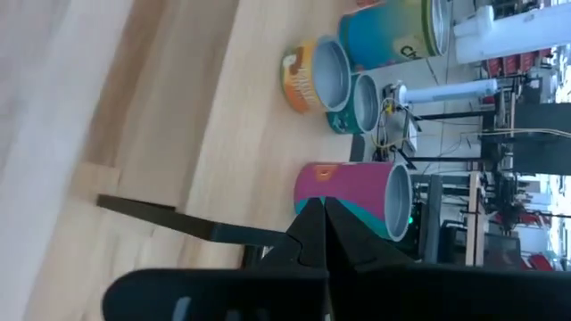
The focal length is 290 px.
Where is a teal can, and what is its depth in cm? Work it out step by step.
Position in the image: (353, 120)
Endpoints: (342, 133), (375, 84)
Size in the image = √((375 − 342)² + (133 − 84)²) = 59 px
Physical size ≈ 6.1 cm
Depth = focal length × physical size / size in the image = 290 × 6.1 / 59 = 30.0 cm
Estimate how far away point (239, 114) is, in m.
0.204
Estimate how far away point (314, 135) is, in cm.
27.5
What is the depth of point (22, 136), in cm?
22.4
